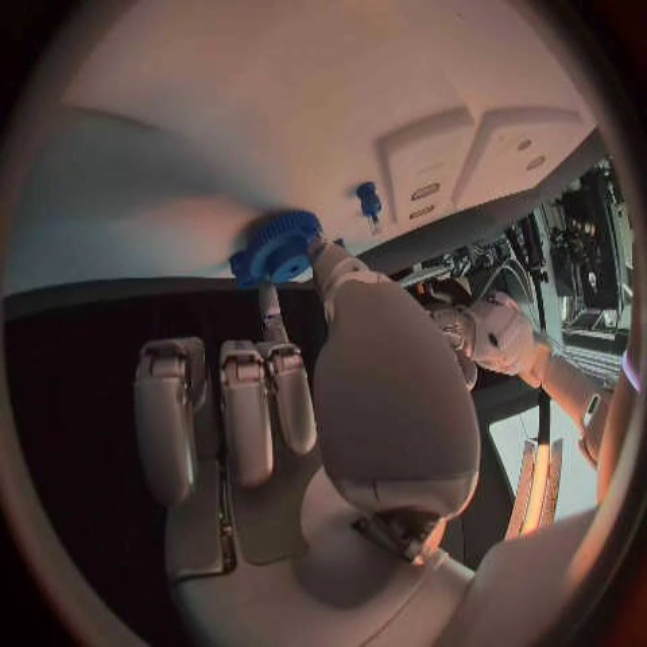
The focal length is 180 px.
distance camera to the gear at (275, 247) (mm) ... 117
range to pixel (427, 173) (mm) ... 89
line length the gear at (275, 247) to pixel (427, 173) (mm) ... 109
